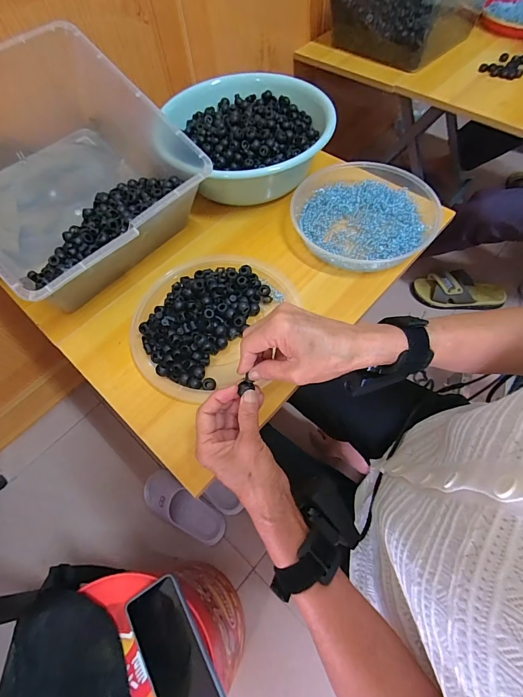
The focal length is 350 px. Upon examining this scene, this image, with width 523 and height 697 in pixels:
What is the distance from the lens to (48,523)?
0.851 m

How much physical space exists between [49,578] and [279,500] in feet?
1.440

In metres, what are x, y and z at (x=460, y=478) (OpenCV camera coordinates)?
(0.143, 0.093, 0.248)

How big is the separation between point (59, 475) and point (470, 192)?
1.546 meters

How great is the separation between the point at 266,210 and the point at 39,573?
93.8 cm

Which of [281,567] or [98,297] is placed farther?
[98,297]

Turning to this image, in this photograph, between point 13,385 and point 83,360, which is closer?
point 83,360

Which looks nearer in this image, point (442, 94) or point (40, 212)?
point (40, 212)

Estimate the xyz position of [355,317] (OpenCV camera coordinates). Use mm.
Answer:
(136, -45, 499)

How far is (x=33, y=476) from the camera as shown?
89.8cm

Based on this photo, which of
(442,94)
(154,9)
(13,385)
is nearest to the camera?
(154,9)

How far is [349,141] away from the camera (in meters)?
1.389

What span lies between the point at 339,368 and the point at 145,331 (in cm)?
29.0

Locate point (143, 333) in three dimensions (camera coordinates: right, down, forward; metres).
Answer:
(-0.162, -0.020, 0.474)

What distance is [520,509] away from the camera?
18.7cm

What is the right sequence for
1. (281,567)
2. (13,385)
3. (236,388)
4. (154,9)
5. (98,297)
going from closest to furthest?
1. (281,567)
2. (236,388)
3. (98,297)
4. (154,9)
5. (13,385)

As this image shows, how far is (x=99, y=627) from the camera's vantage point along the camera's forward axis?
0.455m

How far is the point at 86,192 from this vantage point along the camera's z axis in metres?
0.578

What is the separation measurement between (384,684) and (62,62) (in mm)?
797

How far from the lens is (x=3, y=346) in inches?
29.90

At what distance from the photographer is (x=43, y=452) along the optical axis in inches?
36.42

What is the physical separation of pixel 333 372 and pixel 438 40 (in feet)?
3.213

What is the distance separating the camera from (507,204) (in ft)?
2.534
